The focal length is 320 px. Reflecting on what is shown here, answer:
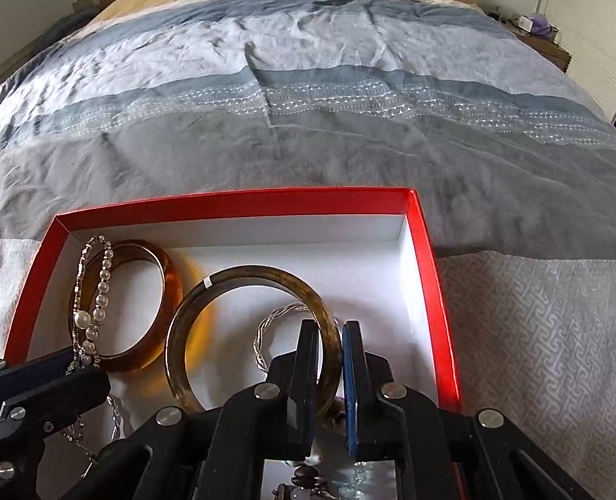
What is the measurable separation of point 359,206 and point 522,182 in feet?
0.470

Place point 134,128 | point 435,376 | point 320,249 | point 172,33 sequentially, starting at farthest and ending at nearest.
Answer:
point 172,33 → point 134,128 → point 320,249 → point 435,376

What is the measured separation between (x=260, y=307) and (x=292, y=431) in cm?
7.8

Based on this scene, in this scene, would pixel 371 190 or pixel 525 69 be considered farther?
pixel 525 69

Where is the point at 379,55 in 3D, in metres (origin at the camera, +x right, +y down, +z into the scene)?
(0.086, -0.248, 0.338)

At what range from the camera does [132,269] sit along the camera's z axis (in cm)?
16.0

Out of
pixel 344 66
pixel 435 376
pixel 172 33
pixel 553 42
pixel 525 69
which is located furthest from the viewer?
pixel 553 42

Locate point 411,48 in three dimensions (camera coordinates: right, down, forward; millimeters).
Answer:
(143, -288, 365)

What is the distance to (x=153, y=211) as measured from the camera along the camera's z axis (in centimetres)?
14.2

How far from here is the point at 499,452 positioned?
50 millimetres

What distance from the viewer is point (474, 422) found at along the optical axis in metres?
0.063

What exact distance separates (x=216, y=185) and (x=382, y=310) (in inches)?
5.10

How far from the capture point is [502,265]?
0.474ft

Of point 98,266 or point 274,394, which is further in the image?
point 98,266

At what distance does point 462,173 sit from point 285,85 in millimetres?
195

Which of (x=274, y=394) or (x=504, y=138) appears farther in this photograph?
(x=504, y=138)

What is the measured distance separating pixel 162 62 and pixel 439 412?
52.8 centimetres

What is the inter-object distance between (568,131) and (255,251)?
1.156 feet

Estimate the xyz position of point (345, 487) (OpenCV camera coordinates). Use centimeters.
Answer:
(1.3, 9.3, 9.7)

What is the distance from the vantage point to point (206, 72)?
331 millimetres

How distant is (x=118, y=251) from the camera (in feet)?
0.510

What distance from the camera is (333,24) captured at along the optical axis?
0.438m

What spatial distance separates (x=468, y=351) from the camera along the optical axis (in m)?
0.122
